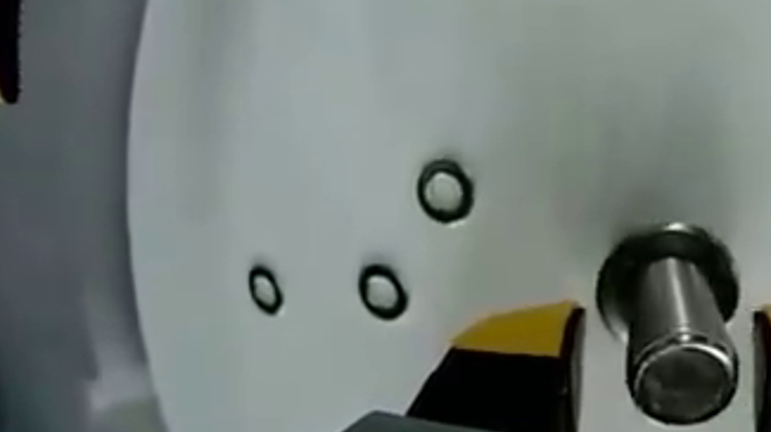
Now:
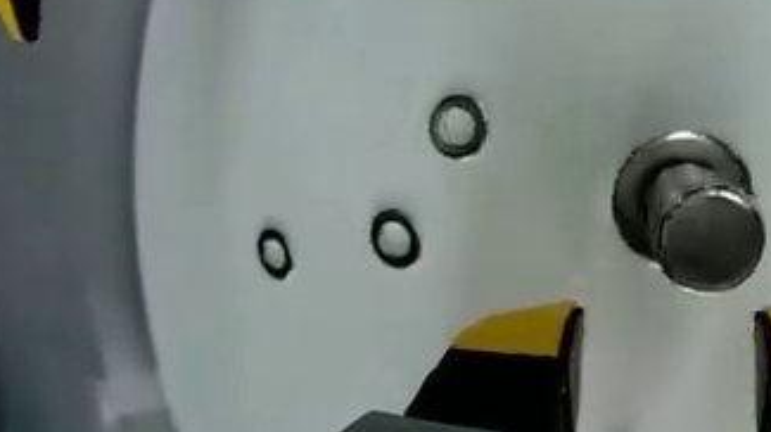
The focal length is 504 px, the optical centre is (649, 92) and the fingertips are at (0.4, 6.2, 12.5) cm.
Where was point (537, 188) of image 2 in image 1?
[526, 247]
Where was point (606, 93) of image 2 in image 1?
[601, 152]
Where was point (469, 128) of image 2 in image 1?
[457, 195]
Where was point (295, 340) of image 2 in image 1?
[286, 373]
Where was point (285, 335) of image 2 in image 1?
[277, 368]
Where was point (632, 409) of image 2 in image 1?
out of view
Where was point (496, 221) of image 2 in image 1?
[485, 277]
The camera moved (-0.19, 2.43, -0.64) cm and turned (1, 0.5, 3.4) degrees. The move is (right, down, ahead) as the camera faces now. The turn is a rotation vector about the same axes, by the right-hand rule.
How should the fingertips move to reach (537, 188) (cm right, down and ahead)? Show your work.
Same point in image 1: (526, 247)
Lens distortion: too large to triangulate
Depth by eye ≈ 14.1 cm
Right of the camera = (x - centre x) * depth / focal length = (537 - 649) * 14.1 / 504 = -3.1 cm
Down from the camera = (y - centre y) * depth / focal length = (188 - 92) * 14.1 / 504 = 2.7 cm
Offset = (right, down, depth) - fingertips = (-3.1, 2.7, 14.1) - (0.4, 6.2, 12.5) = (-3.5, -3.5, 1.6) cm
Between the fingers? no
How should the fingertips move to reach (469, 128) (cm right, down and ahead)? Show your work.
Same point in image 1: (457, 195)
Lens distortion: small
Without the rotation = (457, 195) rotated by (-1, -0.5, -3.4) degrees = (458, 216)
Disparity in y = 216 - 128 = 88 px
Pixels from centre = 216 - 92 = 124 px
Depth = (focal length * move down - pixels from centre * move ahead) / disparity = (504 * 2.43 - 124 * (-0.64)) / 88 = (1224.72 - (-79.36)) / 88 = 1304.08 / 88 = 14.8 cm
Right of the camera ≈ -5.5 cm
Down from the camera ≈ 1.1 cm
Offset = (right, down, depth) - fingertips = (-5.5, 1.1, 14.8) - (0.4, 6.2, 12.5) = (-5.9, -5.1, 2.3) cm
Between the fingers? no
